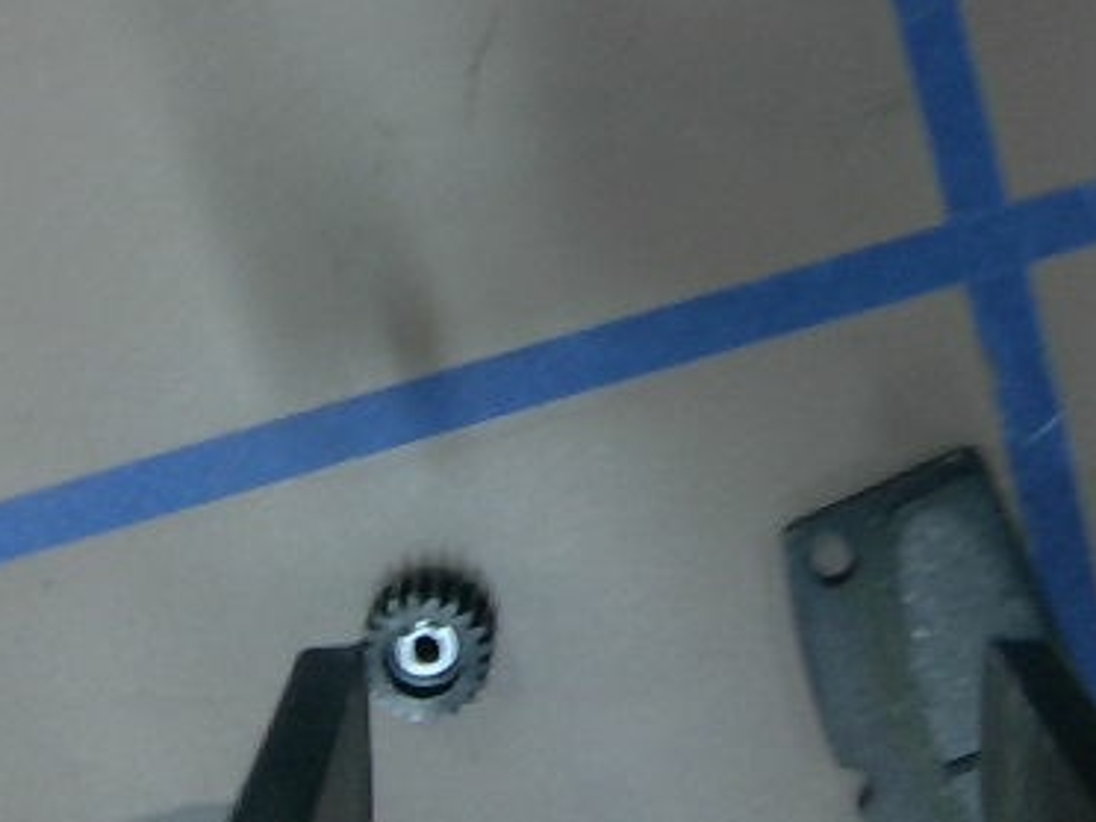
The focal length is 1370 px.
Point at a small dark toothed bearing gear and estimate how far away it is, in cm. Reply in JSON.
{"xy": [428, 620], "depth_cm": 22.0}
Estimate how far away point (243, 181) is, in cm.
22.0
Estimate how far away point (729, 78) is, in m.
0.217
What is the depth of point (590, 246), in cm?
22.1
